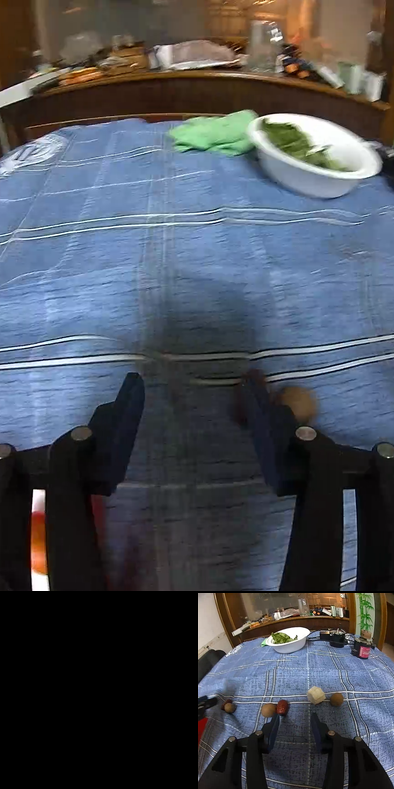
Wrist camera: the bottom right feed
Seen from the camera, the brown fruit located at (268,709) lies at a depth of 5 in.
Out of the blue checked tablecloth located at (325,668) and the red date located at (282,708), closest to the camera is the red date.
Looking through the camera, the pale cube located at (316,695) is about 5 in away.
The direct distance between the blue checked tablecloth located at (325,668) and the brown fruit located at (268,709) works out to 6 in.
